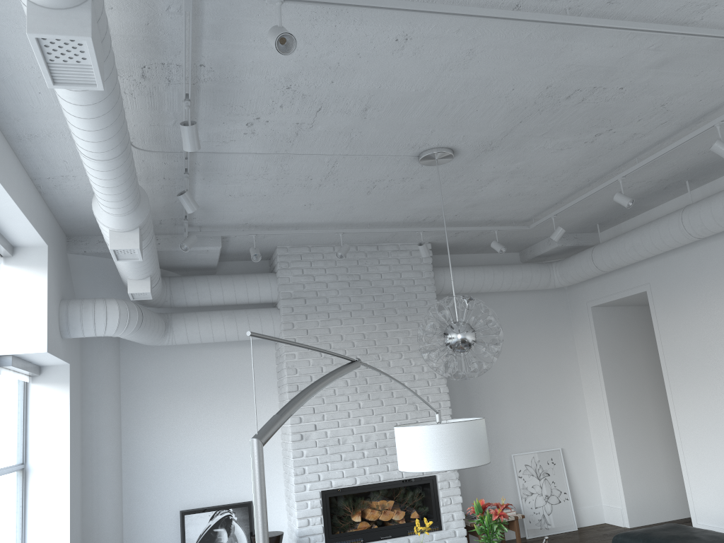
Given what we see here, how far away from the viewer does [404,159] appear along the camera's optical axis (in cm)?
438

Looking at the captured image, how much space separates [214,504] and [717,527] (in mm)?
4684

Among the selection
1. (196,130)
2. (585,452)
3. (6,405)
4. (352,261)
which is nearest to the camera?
(196,130)

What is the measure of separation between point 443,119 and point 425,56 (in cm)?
76

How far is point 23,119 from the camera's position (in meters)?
3.32

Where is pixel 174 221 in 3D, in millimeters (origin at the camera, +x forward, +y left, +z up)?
(5220, 1563, 415)

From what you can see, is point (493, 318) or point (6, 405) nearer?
point (493, 318)

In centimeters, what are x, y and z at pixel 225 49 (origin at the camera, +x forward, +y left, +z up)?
(287, 63, 102)

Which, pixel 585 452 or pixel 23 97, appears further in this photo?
pixel 585 452

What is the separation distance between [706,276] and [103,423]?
18.7 feet

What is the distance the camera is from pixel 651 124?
4.20m

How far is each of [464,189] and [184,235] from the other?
239 cm

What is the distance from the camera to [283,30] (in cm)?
236

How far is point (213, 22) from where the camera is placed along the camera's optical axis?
2.67 metres

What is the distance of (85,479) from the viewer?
5621mm

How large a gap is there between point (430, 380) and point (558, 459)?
2019mm

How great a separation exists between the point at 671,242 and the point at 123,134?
15.7ft

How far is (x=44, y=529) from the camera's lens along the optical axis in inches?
194

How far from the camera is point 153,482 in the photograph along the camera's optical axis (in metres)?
6.03

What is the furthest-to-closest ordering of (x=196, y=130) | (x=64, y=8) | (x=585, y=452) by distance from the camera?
1. (x=585, y=452)
2. (x=196, y=130)
3. (x=64, y=8)

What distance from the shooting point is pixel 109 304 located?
5017mm

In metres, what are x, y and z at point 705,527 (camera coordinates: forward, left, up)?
(5.79, -3.17, -2.37)
